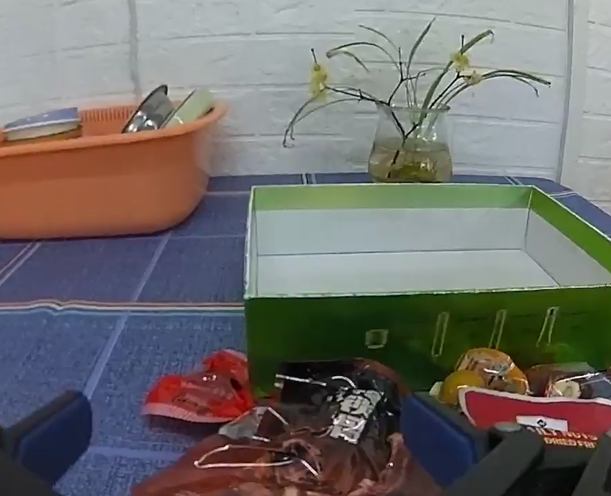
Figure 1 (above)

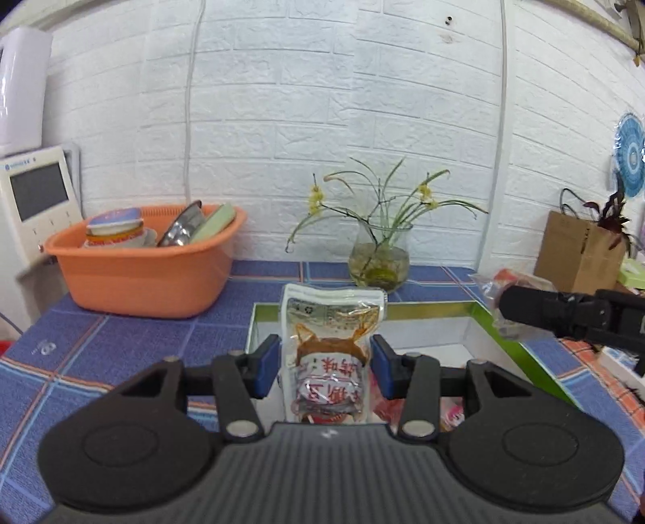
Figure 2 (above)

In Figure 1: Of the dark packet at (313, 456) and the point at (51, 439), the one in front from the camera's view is the point at (51, 439).
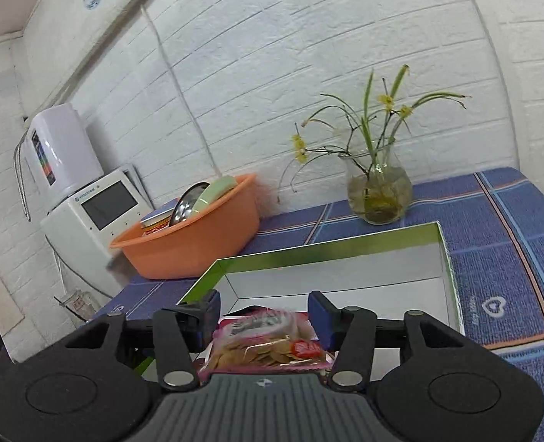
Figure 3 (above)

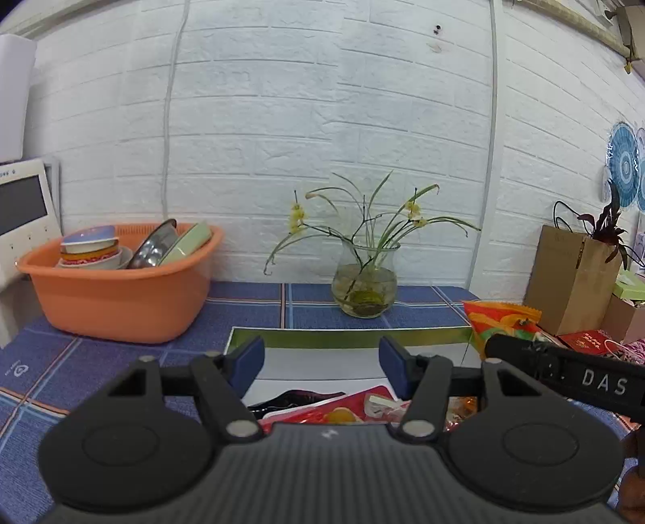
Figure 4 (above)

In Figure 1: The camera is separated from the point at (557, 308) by 29 centimeters.
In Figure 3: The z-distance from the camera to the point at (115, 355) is 6 centimeters.
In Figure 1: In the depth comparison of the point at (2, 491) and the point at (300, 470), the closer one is the point at (2, 491).
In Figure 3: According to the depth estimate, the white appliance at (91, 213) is 68 centimeters from the camera.
